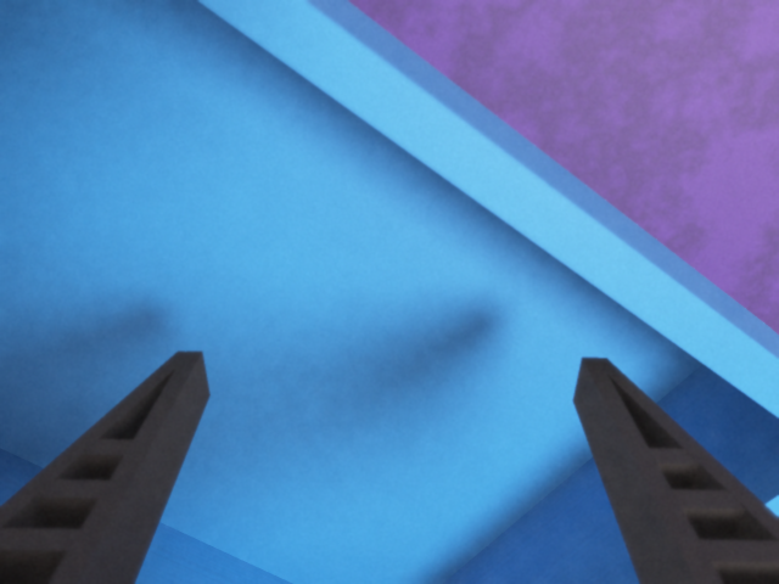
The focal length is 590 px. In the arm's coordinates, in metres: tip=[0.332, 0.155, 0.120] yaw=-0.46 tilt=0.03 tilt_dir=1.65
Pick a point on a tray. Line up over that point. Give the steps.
Tray: at (336, 298)
Spot straight below the gripper: (394, 296)
Offset right in the image ≈ -0.013 m
Offset up in the image ≈ -0.001 m
Image right, in the arm's axes = (cos(yaw), sin(yaw)) = (cos(-0.46), sin(-0.46)) = (0.896, -0.444)
Image up, in the arm's axes = (-sin(yaw), cos(yaw)) = (0.444, 0.896)
Move = offset right · image right + offset up · image up = -0.013 · (0.896, -0.444) + (-0.001) · (0.444, 0.896) = (-0.012, 0.005) m
New position = tip + move = (0.332, 0.155) + (-0.012, 0.005) = (0.320, 0.160) m
Distance to move = √((-0.012)² + 0.005²) = 0.013 m
Lined up to begin with (within 0.02 m)? 0.013 < 0.02, so yes
